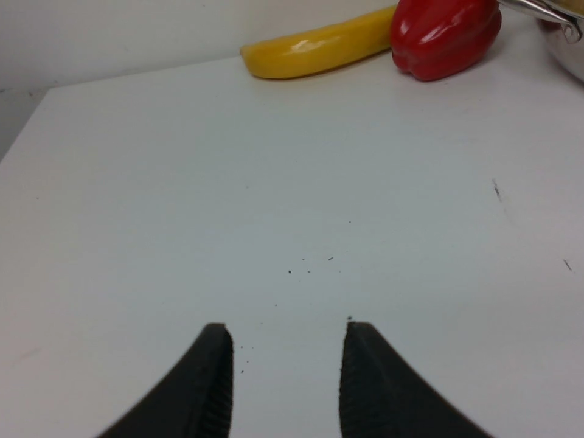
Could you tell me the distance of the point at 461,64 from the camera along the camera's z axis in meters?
0.439

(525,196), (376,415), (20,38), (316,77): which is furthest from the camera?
(20,38)

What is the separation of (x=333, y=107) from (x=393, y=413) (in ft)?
1.260

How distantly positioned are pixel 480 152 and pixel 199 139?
0.213 metres

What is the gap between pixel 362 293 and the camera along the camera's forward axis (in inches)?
11.76

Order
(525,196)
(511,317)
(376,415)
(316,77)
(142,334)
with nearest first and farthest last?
(376,415) < (511,317) < (142,334) < (525,196) < (316,77)

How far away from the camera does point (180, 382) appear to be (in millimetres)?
88

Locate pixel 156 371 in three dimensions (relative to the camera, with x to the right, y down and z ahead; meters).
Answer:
(-0.070, 0.079, 0.282)

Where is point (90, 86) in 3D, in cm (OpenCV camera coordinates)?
(-20.3, -13.4, 55.0)

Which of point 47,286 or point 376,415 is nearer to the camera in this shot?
point 376,415

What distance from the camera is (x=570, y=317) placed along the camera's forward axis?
268mm

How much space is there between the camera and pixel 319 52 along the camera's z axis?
0.469 m

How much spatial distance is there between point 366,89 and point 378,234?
17.1cm

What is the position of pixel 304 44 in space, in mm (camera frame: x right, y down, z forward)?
(10, -147, 468)

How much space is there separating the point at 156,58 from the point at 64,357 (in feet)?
1.108

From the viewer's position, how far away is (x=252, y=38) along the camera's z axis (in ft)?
1.742

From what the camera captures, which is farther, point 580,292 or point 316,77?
point 316,77

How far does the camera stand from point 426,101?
429 mm

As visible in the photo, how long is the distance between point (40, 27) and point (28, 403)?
0.379 metres

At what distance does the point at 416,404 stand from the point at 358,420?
20mm

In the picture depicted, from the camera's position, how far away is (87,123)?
49.3cm

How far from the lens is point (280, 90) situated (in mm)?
479

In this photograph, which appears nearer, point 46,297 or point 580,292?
point 580,292
